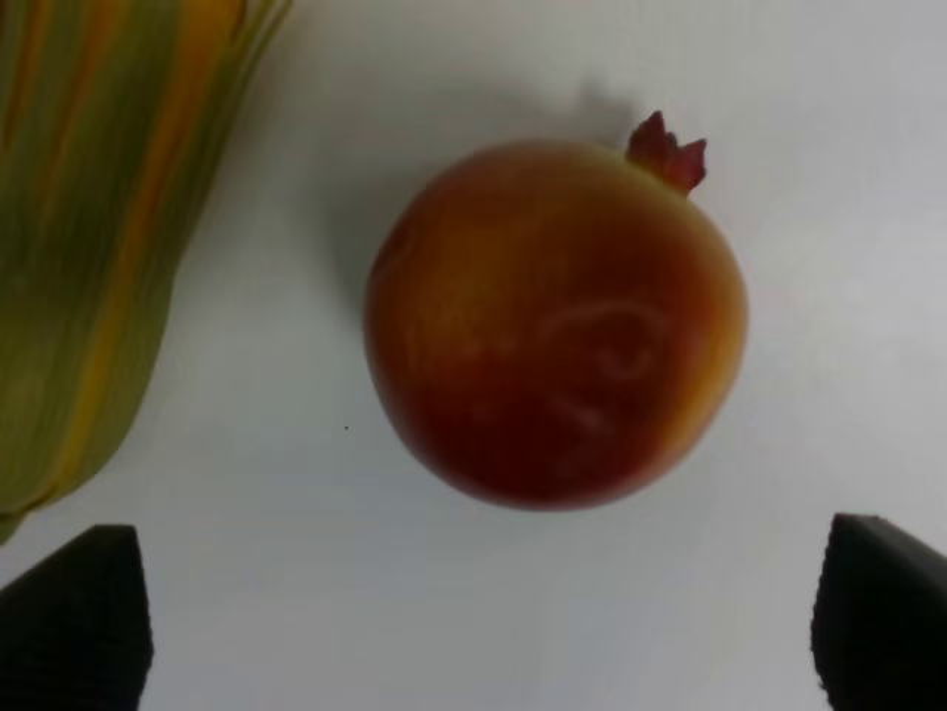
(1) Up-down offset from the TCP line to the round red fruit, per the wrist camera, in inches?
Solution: up by 0.8 in
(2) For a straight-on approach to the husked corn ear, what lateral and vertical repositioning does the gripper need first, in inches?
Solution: left by 3.1 in, up by 1.0 in
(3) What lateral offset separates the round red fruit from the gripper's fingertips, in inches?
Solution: right by 0.5 in
